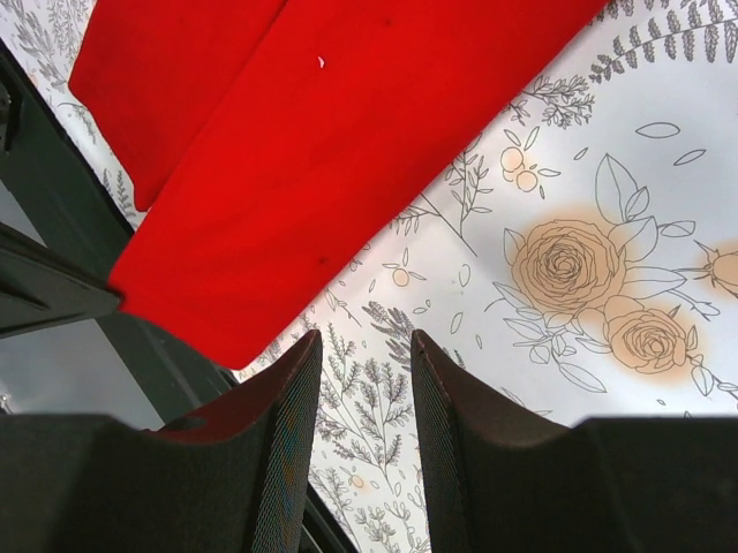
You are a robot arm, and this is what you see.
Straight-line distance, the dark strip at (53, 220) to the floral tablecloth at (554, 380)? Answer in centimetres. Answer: Roughly 44 centimetres.
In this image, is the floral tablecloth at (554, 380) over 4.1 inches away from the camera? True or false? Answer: True.
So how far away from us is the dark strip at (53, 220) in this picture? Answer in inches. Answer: The camera is 16 inches from the dark strip at (53, 220).
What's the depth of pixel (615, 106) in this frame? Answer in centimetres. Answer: I'd say 16 centimetres.
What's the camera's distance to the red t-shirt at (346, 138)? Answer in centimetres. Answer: Looks like 21 centimetres.
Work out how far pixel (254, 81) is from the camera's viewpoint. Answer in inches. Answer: Estimated at 8 inches.
